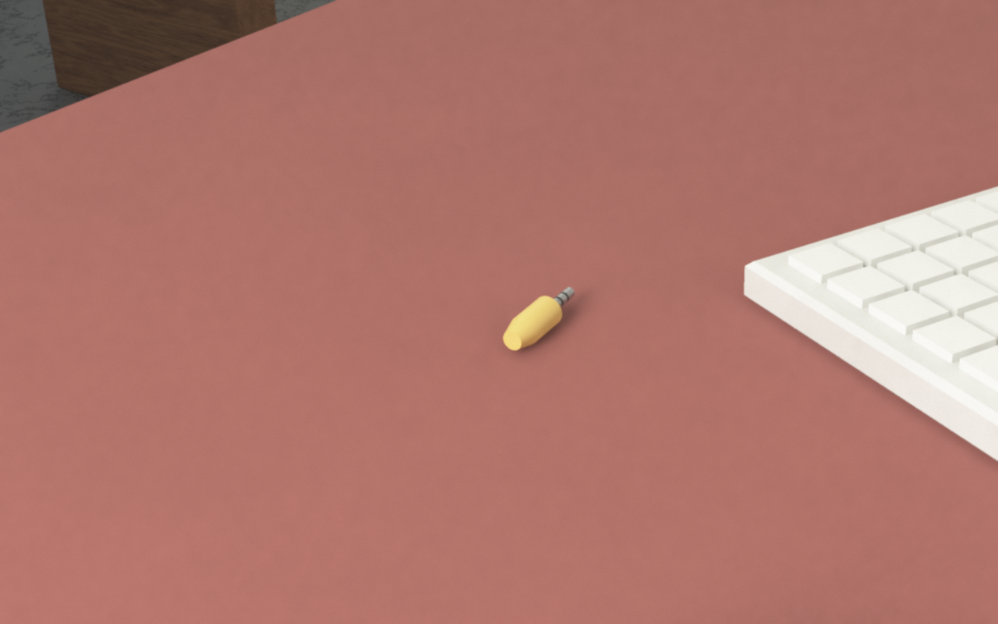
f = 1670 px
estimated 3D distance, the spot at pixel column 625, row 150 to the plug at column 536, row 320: 15 centimeters
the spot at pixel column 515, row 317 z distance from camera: 51 centimeters
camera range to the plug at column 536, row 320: 50 centimeters
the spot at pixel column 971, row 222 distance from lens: 53 centimeters
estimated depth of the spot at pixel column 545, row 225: 58 centimeters
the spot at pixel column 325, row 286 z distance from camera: 55 centimeters
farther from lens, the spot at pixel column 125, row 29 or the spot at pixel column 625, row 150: The spot at pixel column 125, row 29
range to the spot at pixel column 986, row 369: 45 centimeters
